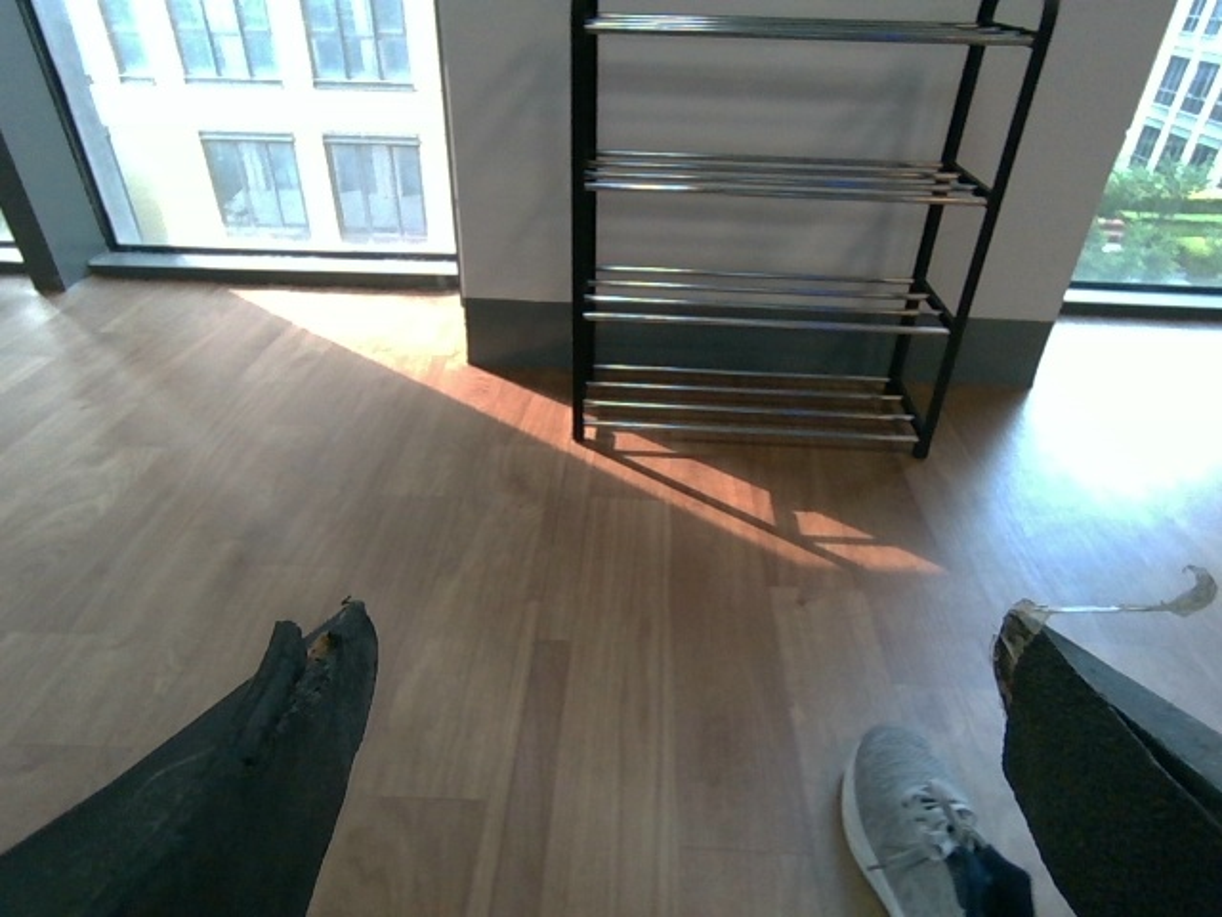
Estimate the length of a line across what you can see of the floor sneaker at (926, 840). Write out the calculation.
Real size ≈ 8.8 cm
Edges: (871, 882), (971, 807)
Size in pixels = sqrt((971 - 871)^2 + (882 - 807)^2) = 125 px
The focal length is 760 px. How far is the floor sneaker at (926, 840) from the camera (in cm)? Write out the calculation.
Depth = focal length * real size / size in pixels = 760 * 8.8 / 125 = 53.5 cm
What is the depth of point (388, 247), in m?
1.677
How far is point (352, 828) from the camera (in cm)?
60.1
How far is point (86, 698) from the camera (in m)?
0.696
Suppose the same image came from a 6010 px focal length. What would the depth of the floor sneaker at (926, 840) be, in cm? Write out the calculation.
Depth = focal length * real size / size in pixels = 6010 * 8.8 / 125 = 423.1 cm
